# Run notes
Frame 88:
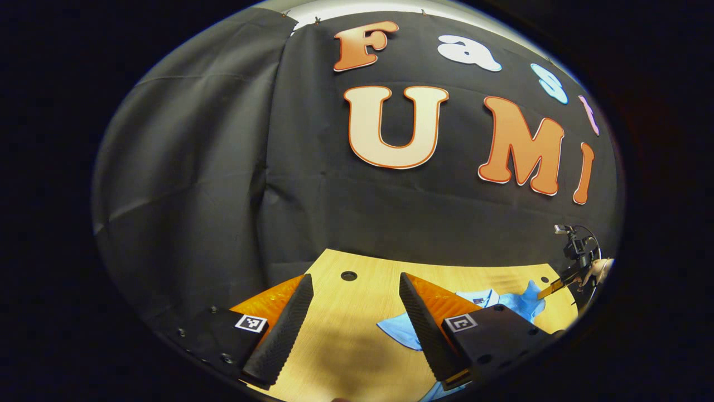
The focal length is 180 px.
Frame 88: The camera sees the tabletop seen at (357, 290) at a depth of 491 millimeters.
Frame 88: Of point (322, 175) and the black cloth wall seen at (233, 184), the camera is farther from point (322, 175).
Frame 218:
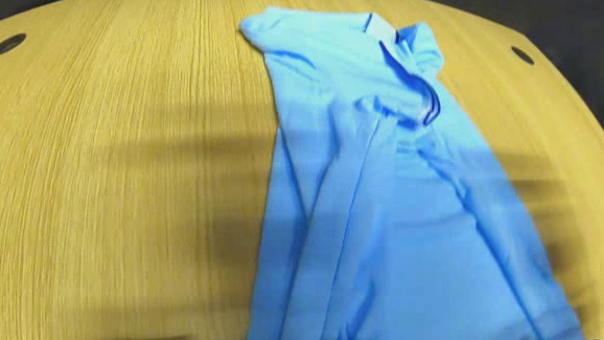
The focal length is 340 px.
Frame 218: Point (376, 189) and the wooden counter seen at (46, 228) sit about 256 millimeters from each other.
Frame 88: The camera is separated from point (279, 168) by 570 millimeters.
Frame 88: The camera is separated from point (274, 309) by 84 millimeters.
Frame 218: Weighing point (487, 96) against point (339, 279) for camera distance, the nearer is point (339, 279).
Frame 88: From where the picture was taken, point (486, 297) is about 396 millimeters away.
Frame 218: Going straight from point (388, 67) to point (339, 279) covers 278 millimeters.
